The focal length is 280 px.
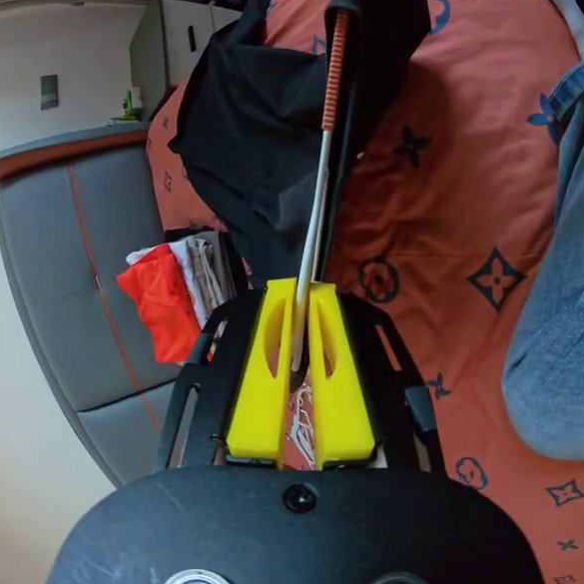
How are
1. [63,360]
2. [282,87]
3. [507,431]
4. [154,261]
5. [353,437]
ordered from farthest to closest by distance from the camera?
[63,360]
[154,261]
[282,87]
[507,431]
[353,437]

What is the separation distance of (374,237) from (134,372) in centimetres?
106.0

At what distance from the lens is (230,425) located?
0.07m

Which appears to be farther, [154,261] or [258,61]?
[154,261]

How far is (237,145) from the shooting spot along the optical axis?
48.9 centimetres

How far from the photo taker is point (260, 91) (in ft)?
1.25

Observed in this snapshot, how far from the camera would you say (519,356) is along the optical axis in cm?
18.6

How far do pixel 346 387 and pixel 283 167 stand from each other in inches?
17.01

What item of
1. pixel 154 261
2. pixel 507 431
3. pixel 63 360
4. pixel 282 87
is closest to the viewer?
pixel 507 431

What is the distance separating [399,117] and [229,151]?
0.35 metres

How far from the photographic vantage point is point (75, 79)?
2.699ft

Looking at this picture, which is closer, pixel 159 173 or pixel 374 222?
pixel 374 222

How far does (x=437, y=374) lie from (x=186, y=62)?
120.7 cm

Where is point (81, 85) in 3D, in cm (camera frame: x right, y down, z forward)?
(-99.3, -95.5, 85.2)

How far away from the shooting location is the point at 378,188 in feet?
1.15

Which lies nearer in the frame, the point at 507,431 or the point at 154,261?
the point at 507,431

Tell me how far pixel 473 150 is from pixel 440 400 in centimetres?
34.7

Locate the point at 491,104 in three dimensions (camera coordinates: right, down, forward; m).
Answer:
(0.216, -0.199, 0.210)

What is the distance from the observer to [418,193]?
31.4cm

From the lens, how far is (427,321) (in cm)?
36.4

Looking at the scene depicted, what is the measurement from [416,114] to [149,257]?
62.2cm

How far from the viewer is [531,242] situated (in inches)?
9.07

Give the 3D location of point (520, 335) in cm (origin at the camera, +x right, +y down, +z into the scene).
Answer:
(19.9, 4.0, 19.3)
